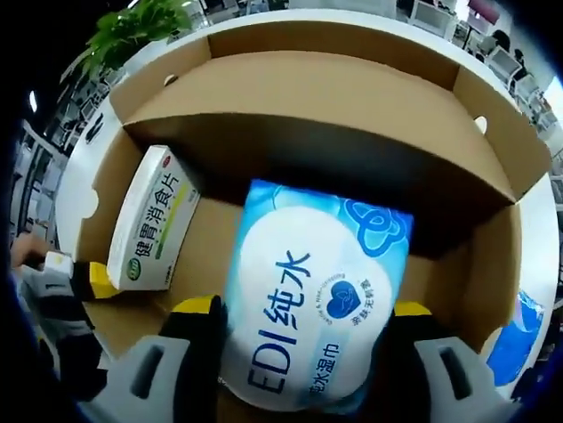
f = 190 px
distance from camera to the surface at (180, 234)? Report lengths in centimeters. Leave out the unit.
16.3

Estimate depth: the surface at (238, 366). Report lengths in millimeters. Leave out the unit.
77

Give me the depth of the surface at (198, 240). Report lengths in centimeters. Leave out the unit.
16.4

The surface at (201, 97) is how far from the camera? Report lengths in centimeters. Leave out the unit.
10.3

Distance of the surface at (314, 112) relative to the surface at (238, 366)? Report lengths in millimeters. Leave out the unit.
140

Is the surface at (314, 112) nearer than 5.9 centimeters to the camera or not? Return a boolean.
false

